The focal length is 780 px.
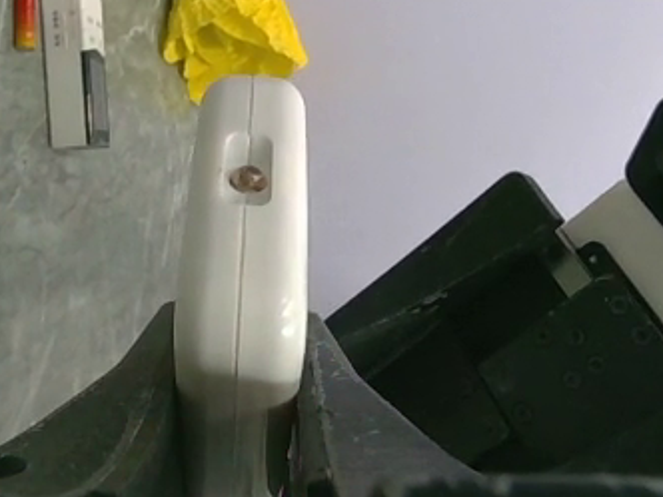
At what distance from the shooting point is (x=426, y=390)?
9.81 inches

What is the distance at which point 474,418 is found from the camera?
24.0 centimetres

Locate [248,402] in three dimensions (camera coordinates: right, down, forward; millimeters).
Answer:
(-10, 19, 96)

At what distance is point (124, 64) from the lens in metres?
0.544

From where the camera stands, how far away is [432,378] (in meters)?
0.249

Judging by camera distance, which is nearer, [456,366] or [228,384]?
[228,384]

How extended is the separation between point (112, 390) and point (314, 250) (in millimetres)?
729

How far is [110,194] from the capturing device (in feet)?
1.652

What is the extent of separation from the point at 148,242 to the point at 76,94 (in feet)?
0.607

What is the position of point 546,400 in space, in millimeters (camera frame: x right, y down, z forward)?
(61, 43, 227)

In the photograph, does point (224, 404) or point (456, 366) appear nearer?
point (224, 404)

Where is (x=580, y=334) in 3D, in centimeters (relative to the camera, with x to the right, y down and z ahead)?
(6.9, 2.4, 22.4)

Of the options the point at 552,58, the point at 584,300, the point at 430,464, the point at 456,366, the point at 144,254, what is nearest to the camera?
the point at 430,464

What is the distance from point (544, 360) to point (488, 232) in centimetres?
4.0

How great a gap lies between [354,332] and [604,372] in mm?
69

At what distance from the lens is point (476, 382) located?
0.241 metres

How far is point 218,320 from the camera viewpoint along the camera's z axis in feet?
0.311

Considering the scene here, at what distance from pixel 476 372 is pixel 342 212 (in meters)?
0.588

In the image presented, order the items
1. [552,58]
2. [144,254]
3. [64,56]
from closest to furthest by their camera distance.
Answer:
[64,56]
[144,254]
[552,58]

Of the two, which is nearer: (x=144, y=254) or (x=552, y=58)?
(x=144, y=254)

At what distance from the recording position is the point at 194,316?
9.6 centimetres

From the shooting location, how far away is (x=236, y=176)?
0.106m
